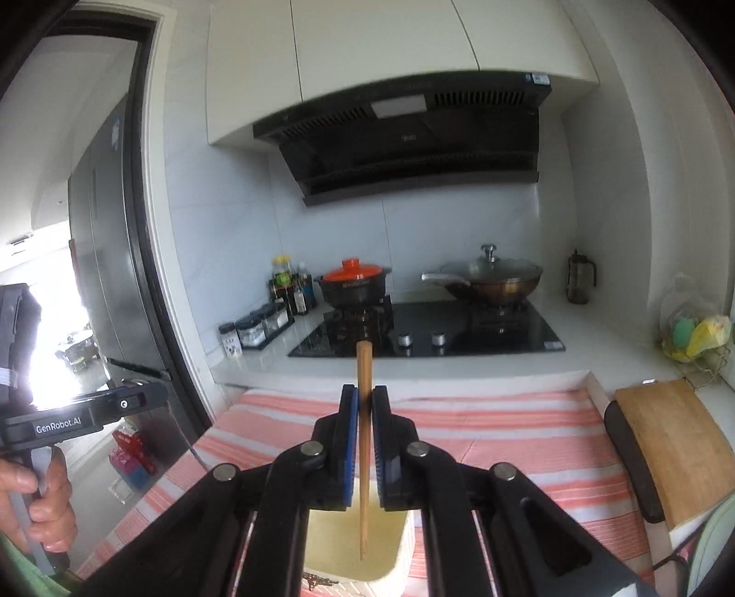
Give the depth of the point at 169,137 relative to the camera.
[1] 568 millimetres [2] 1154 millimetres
[1] 568 millimetres
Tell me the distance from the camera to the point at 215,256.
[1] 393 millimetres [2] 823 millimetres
[2] 823 millimetres
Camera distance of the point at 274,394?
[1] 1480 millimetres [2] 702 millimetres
[2] 702 millimetres
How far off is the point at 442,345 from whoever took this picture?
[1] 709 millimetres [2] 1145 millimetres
[1] 709 millimetres
